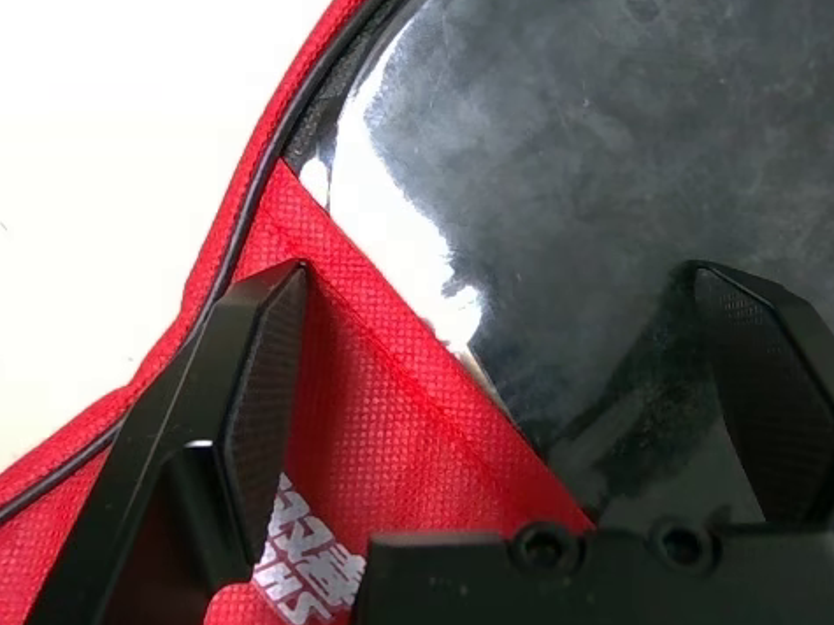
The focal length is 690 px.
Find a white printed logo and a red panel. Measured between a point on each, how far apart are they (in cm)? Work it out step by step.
White printed logo: pixel (309, 555), depth ≈ 13.2 cm
Red panel: pixel (387, 436), depth ≈ 13.3 cm
Offset across the image ≈ 2.7 cm
Depth offset = 13.3 - 13.2 = 0.1 cm
Total distance = √(offset across the image² + depth offset²) = √(2.7² + 0.1²) = 2.7 cm
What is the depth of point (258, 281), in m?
0.109
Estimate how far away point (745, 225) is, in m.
0.144
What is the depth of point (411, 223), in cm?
13.7
